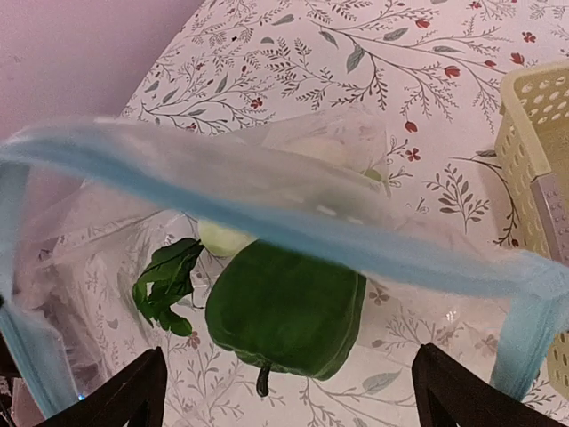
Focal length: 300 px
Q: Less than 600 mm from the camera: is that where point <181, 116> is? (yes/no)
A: yes
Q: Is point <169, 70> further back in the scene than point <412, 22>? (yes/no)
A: yes
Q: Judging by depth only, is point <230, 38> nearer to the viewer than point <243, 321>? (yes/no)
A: no
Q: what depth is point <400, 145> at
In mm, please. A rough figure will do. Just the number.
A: 236
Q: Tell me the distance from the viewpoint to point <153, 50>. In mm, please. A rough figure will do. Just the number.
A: 468
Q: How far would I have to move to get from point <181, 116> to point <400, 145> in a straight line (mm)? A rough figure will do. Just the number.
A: 268
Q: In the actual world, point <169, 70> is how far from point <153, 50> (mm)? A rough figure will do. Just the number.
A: 117
